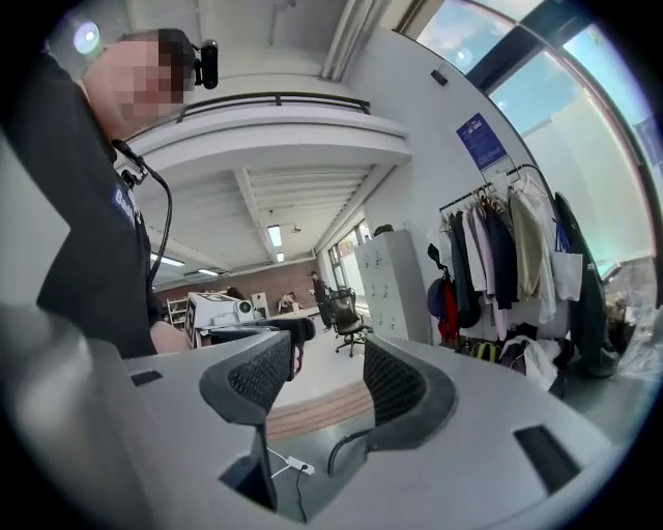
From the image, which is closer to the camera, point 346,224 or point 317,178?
point 317,178

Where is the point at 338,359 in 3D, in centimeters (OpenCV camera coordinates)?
(17.4, 185.8, 253.9)

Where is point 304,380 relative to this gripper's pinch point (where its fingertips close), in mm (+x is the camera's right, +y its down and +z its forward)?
(-389, 1911, 1992)

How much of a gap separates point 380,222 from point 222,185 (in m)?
2.445

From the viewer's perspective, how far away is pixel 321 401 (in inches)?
57.39

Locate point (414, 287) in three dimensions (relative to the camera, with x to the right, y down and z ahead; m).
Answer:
(1.123, 0.377, 1.851)

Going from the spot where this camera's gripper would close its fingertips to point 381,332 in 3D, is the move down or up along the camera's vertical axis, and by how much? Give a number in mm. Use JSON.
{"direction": "down", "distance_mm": 1141}

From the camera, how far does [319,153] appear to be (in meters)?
1.430

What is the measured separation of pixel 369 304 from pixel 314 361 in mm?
1555

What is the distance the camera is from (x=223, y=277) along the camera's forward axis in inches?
201.45

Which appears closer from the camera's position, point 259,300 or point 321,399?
point 321,399

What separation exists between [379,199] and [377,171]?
17.78 inches

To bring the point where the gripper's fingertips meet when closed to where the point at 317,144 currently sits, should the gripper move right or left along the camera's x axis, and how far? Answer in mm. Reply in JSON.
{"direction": "left", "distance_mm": 100}

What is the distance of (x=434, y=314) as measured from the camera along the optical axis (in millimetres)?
1345

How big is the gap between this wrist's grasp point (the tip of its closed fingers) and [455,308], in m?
1.692

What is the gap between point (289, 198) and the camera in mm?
2501

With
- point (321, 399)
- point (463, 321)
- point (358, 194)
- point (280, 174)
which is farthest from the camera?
point (358, 194)

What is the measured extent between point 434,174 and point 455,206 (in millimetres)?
537

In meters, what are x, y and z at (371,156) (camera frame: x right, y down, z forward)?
(0.498, -1.189, 1.590)

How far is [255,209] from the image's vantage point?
2.130 meters

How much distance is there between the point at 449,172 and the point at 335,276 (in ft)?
15.409

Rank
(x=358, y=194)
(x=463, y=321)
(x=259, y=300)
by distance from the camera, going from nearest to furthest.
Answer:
(x=463, y=321) < (x=358, y=194) < (x=259, y=300)

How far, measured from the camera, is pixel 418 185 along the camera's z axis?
1.652m

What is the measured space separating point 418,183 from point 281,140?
5.284 ft

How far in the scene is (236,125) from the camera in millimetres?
1070

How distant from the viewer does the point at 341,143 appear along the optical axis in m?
1.355
